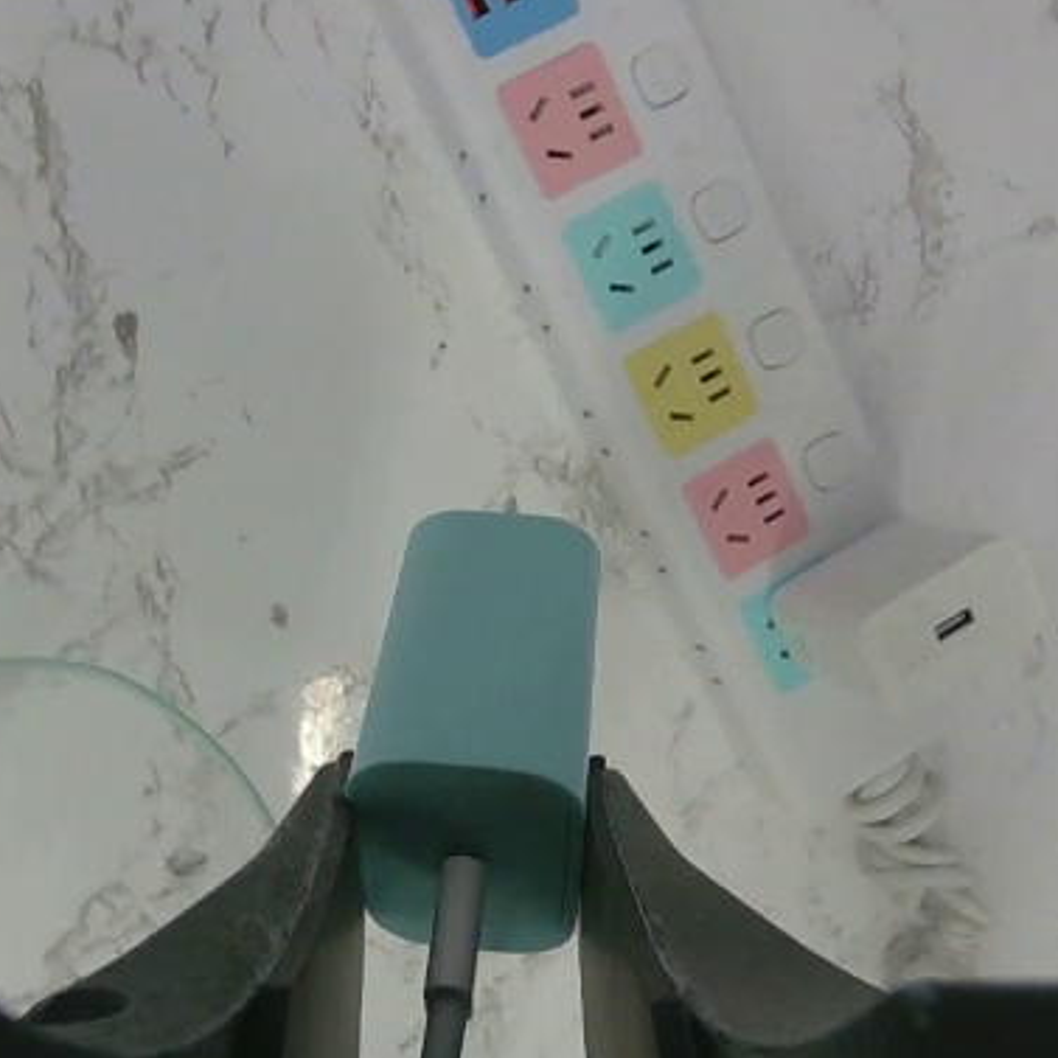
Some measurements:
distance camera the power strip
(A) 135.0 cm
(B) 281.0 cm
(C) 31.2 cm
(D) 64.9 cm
C
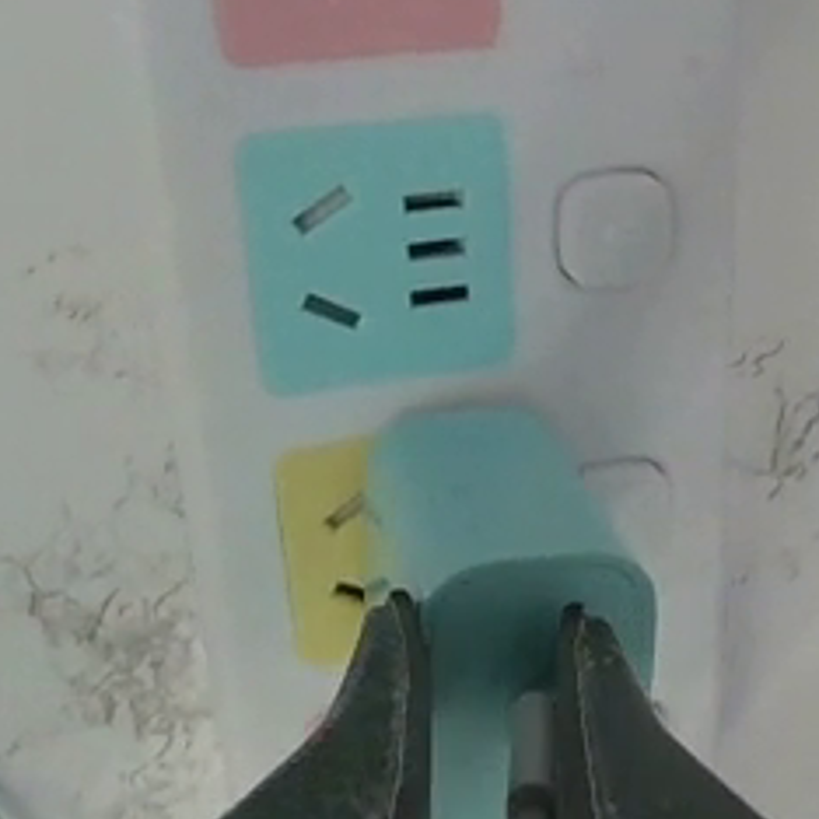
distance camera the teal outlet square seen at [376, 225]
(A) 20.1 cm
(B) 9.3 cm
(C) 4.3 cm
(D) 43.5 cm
A
